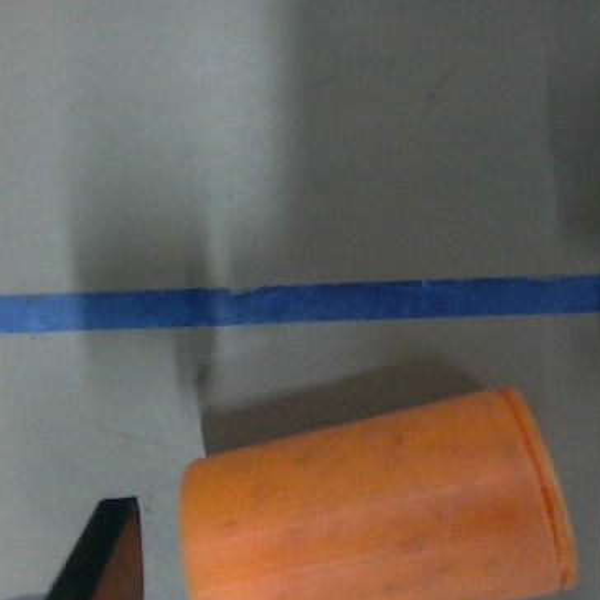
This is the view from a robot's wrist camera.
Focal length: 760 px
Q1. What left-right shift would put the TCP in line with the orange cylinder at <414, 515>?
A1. 1 centimeter right

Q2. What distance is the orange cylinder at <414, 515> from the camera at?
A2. 16 centimeters

